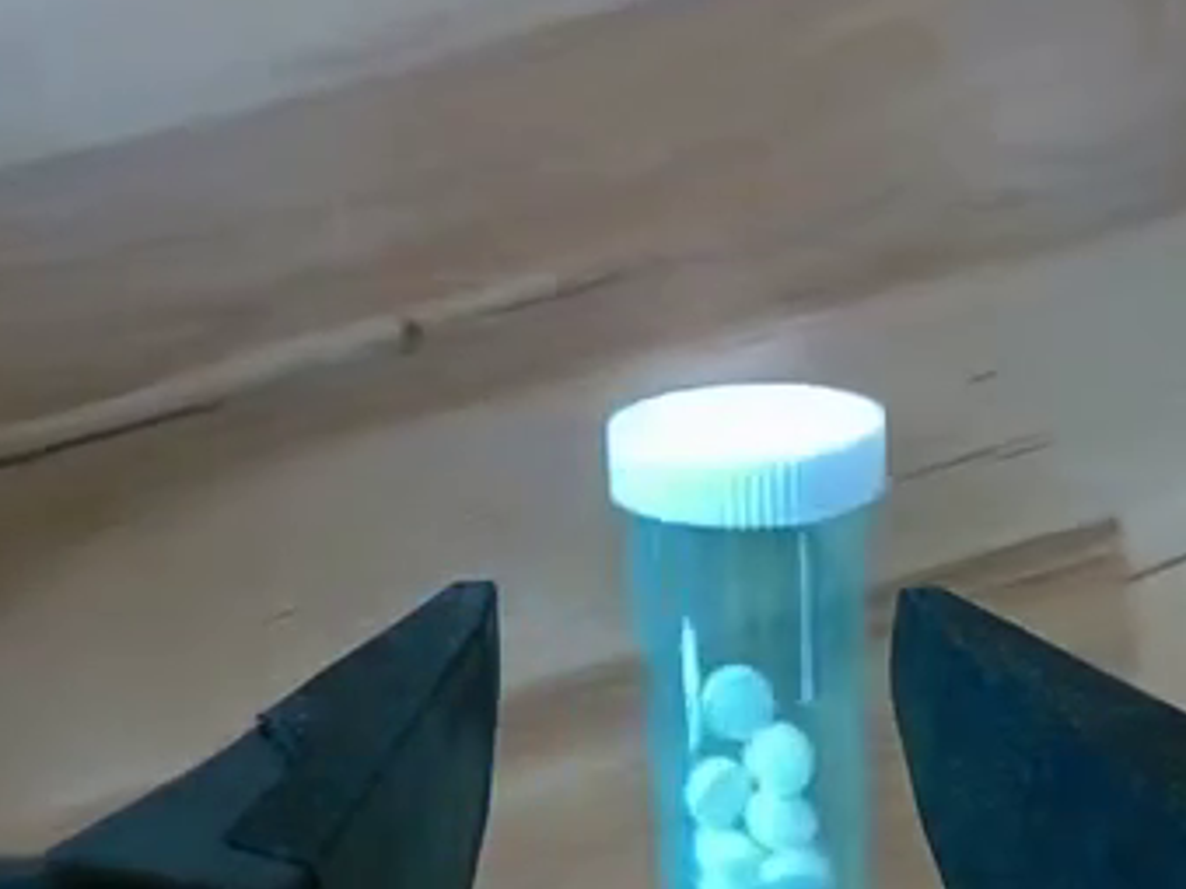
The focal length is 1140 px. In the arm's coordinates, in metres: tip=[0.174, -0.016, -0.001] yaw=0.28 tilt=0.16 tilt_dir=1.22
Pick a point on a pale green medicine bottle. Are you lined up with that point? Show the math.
Pale green medicine bottle: at (739, 463)
Where the gripper would land: (700, 605)
Error right in the image ≈ 0.003 m
Error up in the image ≈ 0.017 m
Image right, in the arm's axes = (cos(yaw), sin(yaw)) = (cos(0.28), sin(0.28)) = (0.961, 0.276)
Image up, in the arm's axes = (-sin(yaw), cos(yaw)) = (-0.276, 0.961)
Move = error right × image right + error up × image up = 0.003 × (0.961, 0.276) + 0.017 × (-0.276, 0.961) = (-0.002, 0.017) m
New position = tip + move = (0.174, -0.016) + (-0.002, 0.017) = (0.172, 0.001) m
Length of the move = √((-0.002)² + 0.017²) = 0.017 m
Lined up (within 0.02 m)? 0.017 < 0.02, so yes
